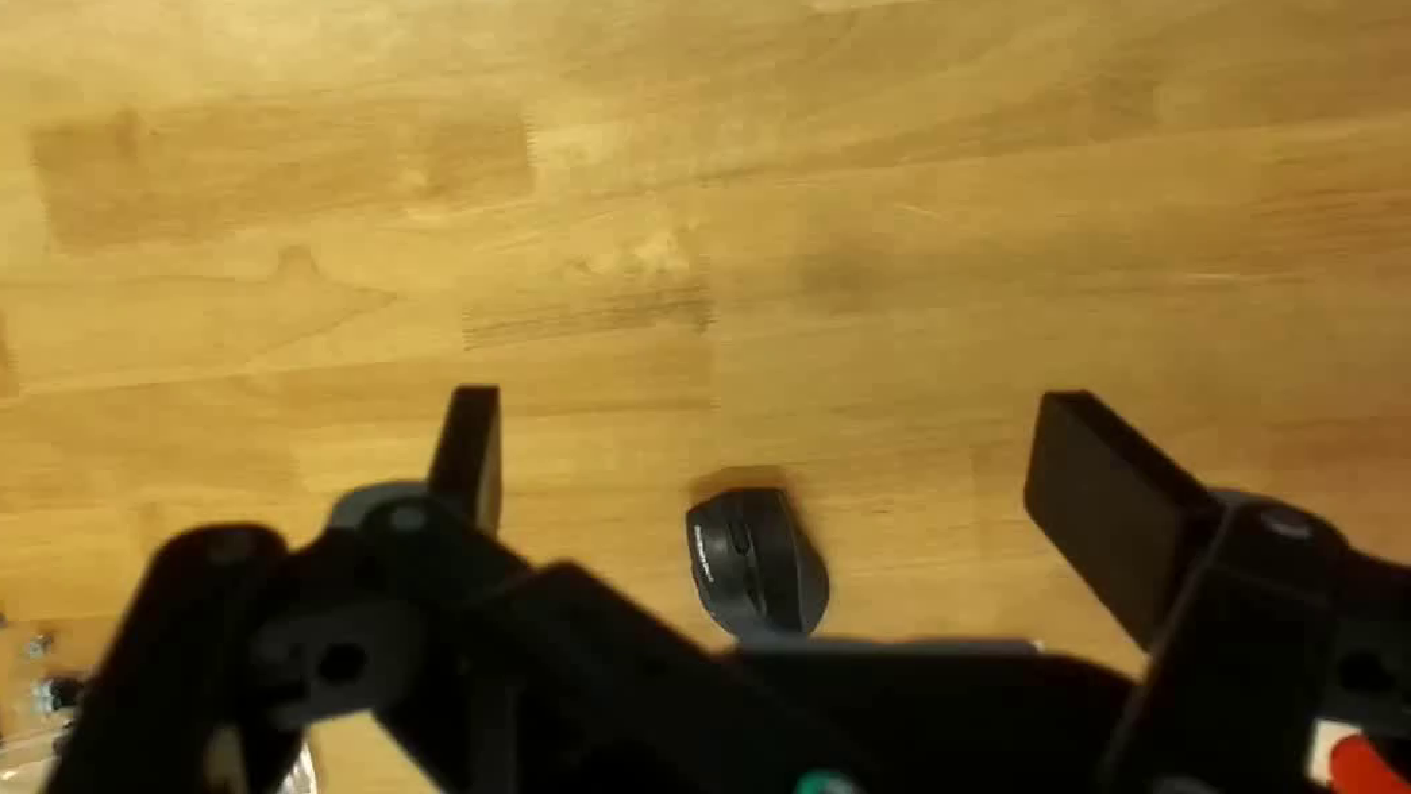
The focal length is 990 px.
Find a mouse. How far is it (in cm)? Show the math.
Position in the image: (759, 569)
Opposite edges: (692, 572), (820, 555)
Size in the image = √((820 − 692)² + (572 − 555)²) = 129 px
Actual size ≈ 7.1 cm
Distance from the camera = focal length × actual size / size in the image = 990 × 7.1 / 129 = 54.5 cm
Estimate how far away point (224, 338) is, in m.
0.560
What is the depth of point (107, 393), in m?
0.581
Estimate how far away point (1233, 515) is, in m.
0.118
